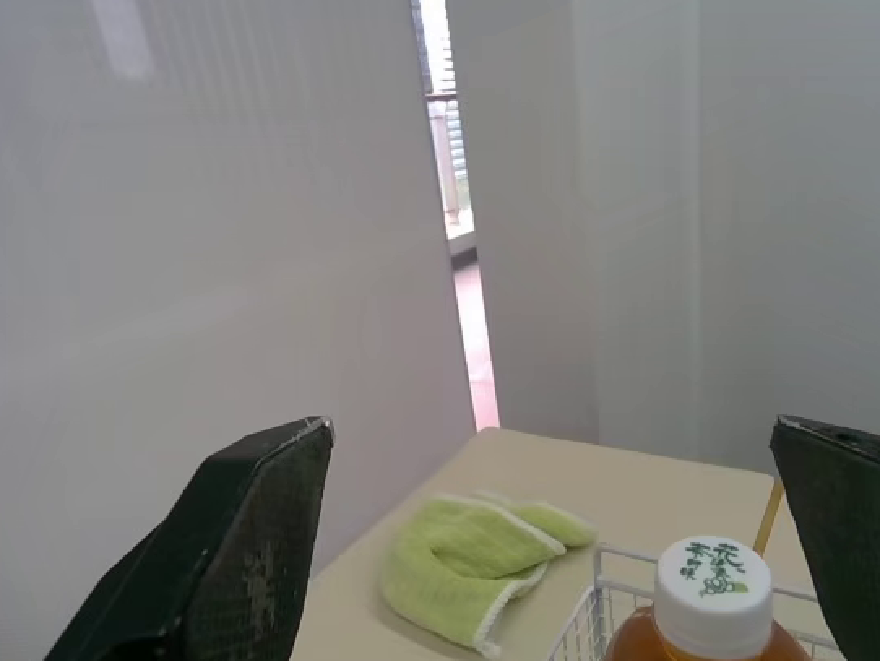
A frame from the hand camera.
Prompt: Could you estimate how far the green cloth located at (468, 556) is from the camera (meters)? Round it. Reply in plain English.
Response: Measured from the camera, the green cloth located at (468, 556) is 0.54 meters away.

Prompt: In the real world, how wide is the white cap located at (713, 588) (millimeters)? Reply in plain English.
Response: The physical width of the white cap located at (713, 588) comes out to 28 millimeters.

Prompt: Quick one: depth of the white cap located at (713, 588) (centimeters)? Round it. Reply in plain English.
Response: In this image, the depth of the white cap located at (713, 588) is roughly 16 centimeters.

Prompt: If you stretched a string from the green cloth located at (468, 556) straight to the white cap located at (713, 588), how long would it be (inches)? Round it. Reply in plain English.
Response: From the green cloth located at (468, 556) to the white cap located at (713, 588) it is 16 inches.

